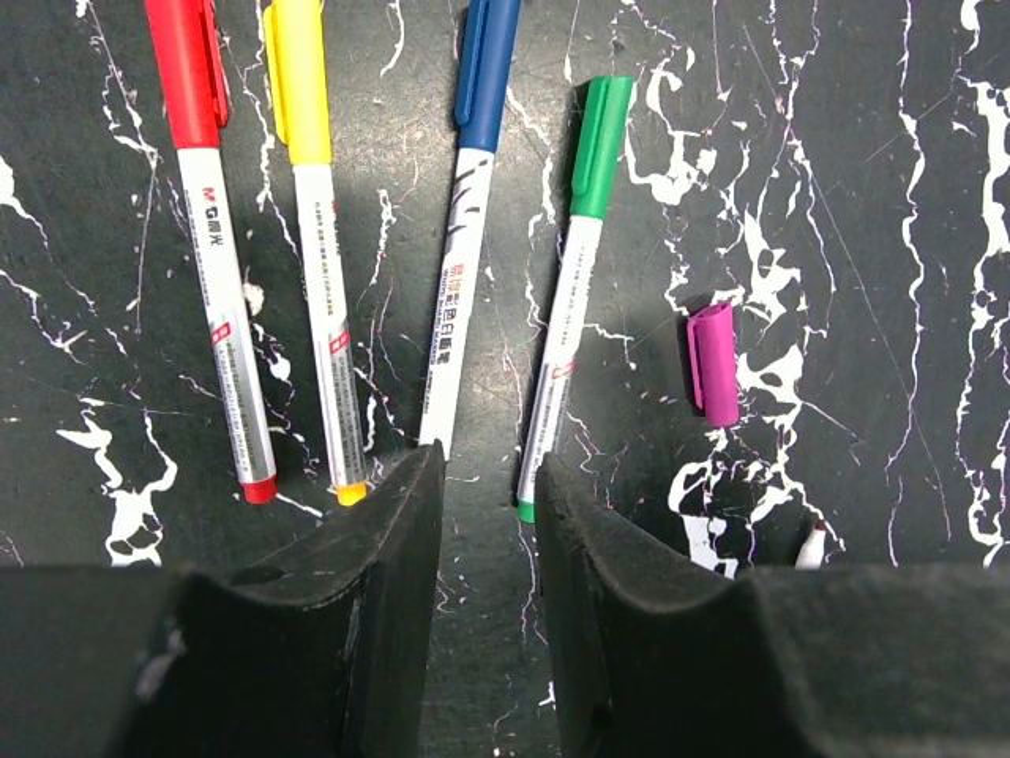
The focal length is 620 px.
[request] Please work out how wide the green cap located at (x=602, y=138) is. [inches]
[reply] Roughly 0.5 in
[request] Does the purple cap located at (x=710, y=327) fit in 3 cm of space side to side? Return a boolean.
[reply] True
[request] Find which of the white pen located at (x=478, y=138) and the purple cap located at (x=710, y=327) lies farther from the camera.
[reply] The purple cap
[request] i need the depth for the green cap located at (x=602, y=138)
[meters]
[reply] Roughly 0.176 m
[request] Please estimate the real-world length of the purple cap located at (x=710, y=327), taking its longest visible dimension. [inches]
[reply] Roughly 1.6 in
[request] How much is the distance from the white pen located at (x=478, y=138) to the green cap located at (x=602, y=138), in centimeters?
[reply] Roughly 3.6 cm
